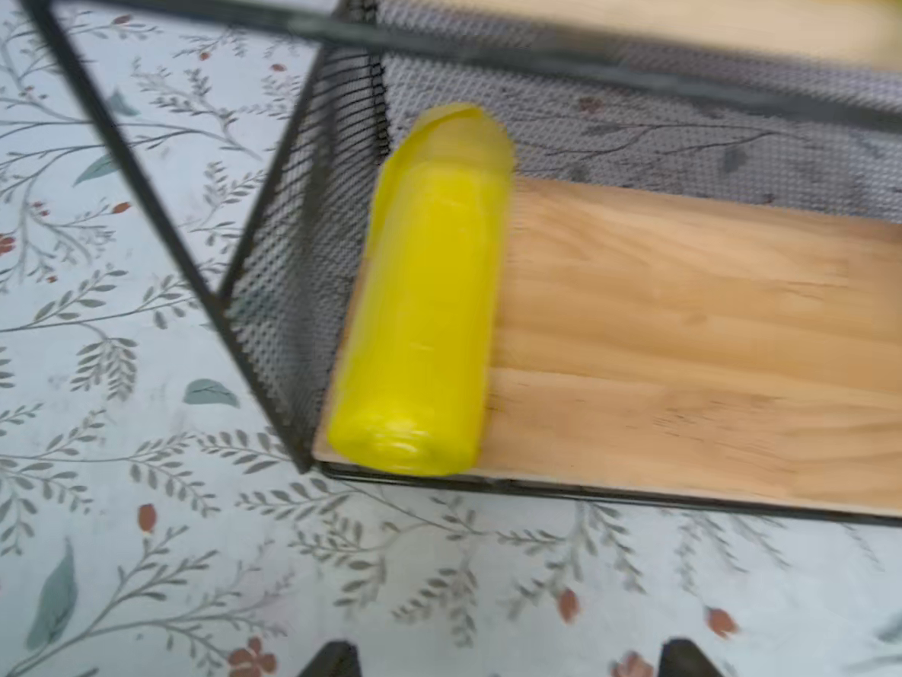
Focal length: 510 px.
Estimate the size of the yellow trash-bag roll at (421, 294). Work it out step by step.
Physical span ≈ 14.2 cm
Endpoints: (399, 472), (446, 106)
Span in pixels = sqrt((446 - 399)^2 + (472 - 106)^2) = 369 px
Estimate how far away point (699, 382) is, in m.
0.206
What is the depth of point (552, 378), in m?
0.200
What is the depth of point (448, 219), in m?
0.184
